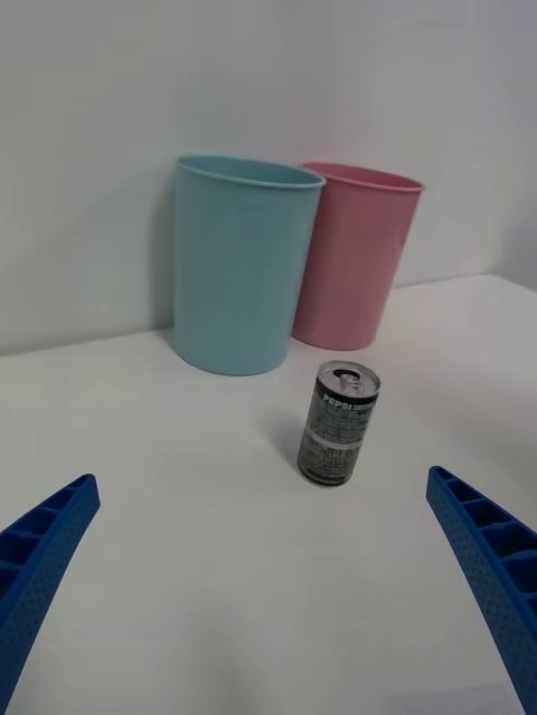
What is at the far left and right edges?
Blue gripper fingers
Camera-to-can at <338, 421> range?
roughly 35.7 centimeters
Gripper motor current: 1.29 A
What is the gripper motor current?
The gripper motor current is 1.29 A.
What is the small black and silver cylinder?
A Pepsi can
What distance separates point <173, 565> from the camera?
roughly 30.9 centimeters
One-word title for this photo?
Tabletop
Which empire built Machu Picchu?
The Inca Empire built Machu Picchu.
